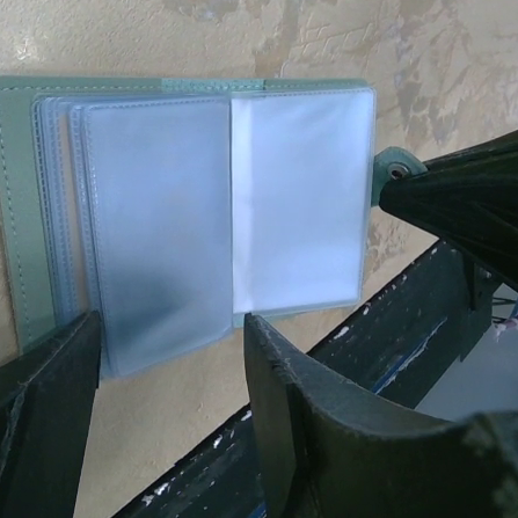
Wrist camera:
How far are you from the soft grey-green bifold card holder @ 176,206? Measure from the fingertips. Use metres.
It's 0.040m.
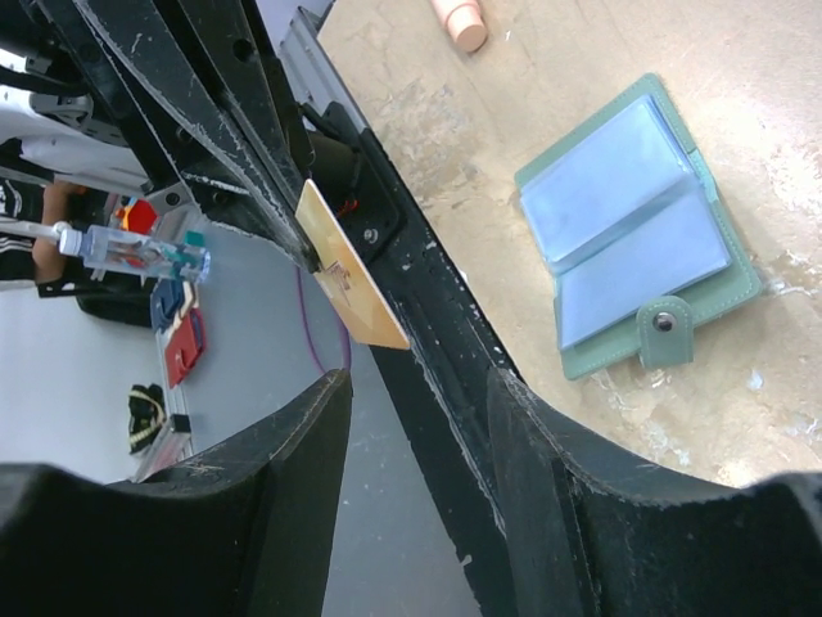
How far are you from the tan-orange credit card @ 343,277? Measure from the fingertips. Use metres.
It's 0.041m.
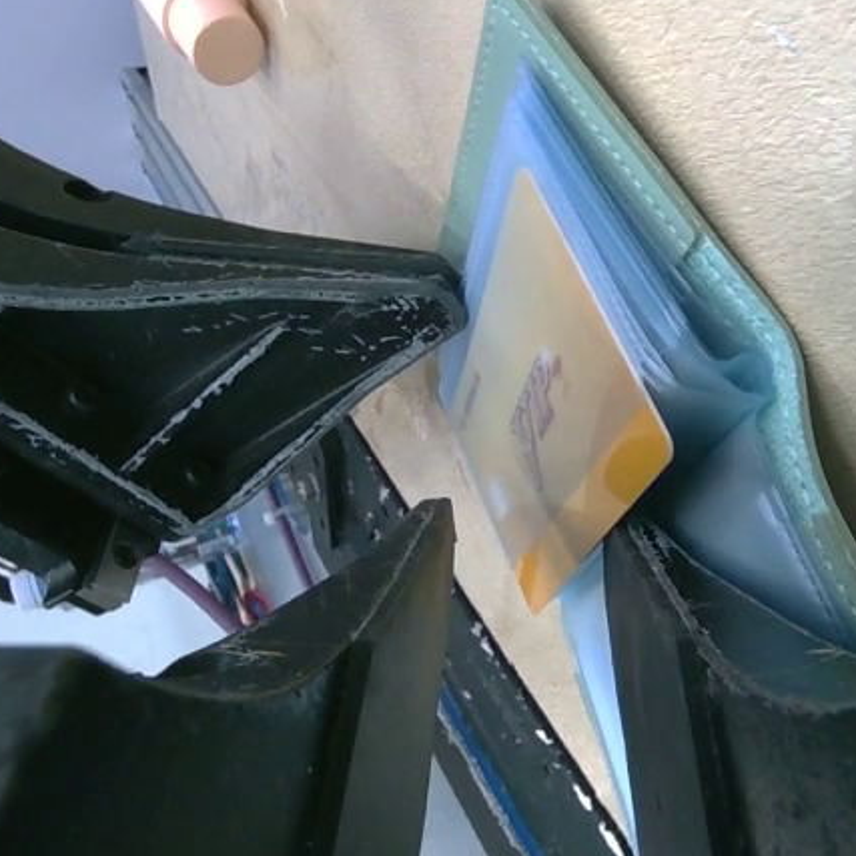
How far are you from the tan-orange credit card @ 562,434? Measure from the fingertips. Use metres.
It's 0.021m.
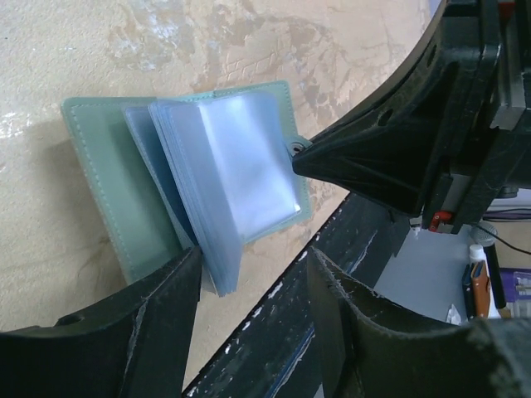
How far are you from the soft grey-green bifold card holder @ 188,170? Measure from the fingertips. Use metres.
It's 0.048m.
